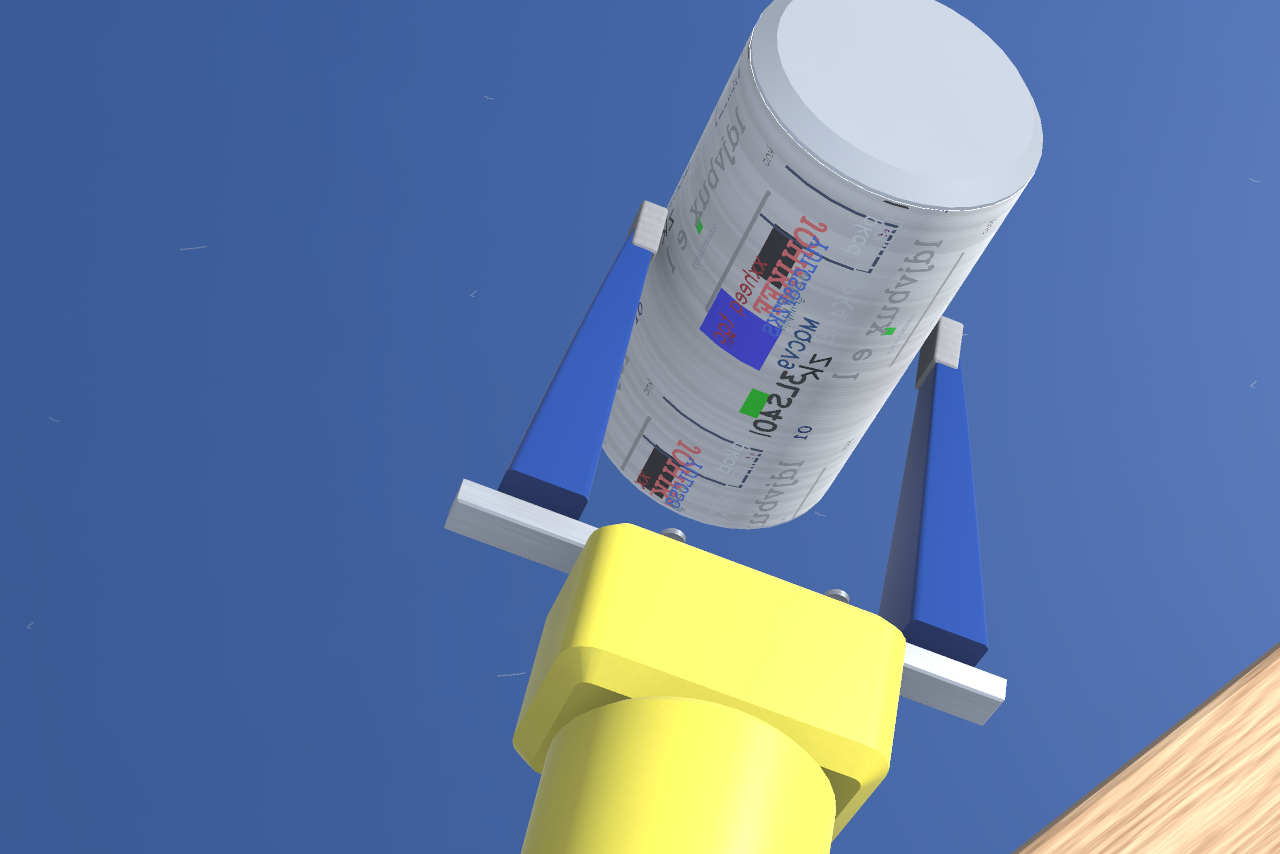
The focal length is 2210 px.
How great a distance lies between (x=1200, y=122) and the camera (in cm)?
141.9

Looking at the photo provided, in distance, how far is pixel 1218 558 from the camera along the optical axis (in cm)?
136.2

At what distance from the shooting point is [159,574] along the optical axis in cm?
140.3

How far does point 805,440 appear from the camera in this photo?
502 mm

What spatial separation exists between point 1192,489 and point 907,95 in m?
0.966

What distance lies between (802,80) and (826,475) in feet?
0.367

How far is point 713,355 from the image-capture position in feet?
1.597

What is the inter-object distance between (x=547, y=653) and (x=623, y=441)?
0.372 ft

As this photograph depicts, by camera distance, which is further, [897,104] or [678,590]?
[897,104]

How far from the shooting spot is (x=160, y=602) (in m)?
1.399

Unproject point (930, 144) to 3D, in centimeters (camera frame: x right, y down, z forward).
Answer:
(5.9, -5.7, 44.8)

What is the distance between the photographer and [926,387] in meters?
0.493

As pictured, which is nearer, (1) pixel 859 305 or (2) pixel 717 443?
(1) pixel 859 305

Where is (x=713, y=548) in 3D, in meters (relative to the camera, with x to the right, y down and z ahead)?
(0.046, 0.076, 1.384)

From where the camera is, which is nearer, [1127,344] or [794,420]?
[794,420]

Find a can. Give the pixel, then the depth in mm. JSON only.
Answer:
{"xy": [814, 250], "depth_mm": 456}

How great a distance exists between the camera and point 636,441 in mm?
517

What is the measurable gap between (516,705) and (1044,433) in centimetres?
37.1
